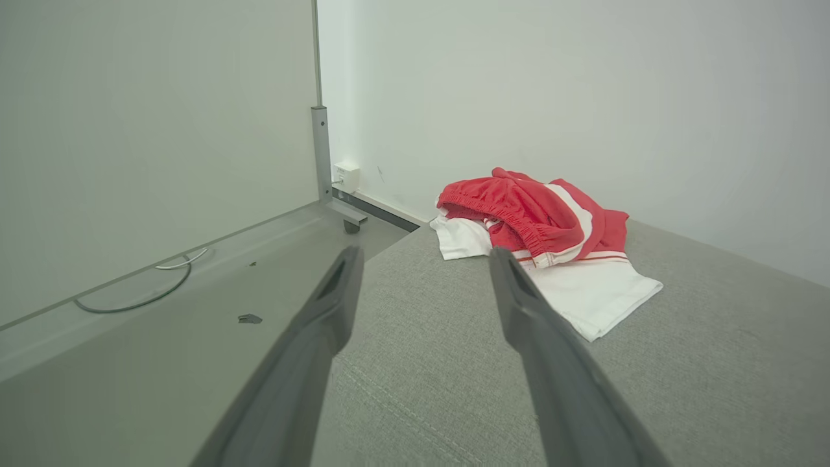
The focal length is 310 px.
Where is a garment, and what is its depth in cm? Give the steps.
Pixel: (520, 215)
Opposite edges: (447, 186), (646, 299)
Size in pixels = sqrt((646 - 447)^2 + (299 - 186)^2) = 229 px
Actual size ≈ 27.1 cm
Depth = focal length * actual size / size in pixels = 310 * 27.1 / 229 = 36.7 cm
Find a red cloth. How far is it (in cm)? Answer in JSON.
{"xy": [563, 232], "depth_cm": 31.8}
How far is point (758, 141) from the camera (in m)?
0.515
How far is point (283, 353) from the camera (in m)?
0.067
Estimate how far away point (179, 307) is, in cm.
72.1
